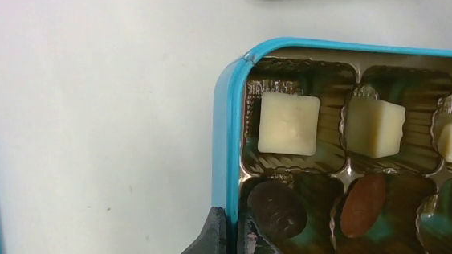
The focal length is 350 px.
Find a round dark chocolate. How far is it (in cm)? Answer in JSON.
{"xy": [274, 202], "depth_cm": 16.8}
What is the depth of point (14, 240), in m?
0.291
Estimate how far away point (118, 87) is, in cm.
31.4
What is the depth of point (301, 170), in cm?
17.9
